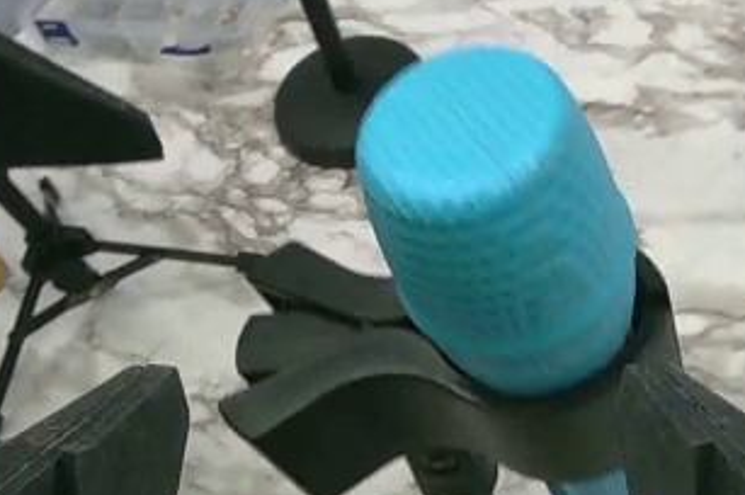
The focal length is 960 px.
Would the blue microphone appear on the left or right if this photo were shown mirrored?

left

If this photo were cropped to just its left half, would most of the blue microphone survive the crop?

no

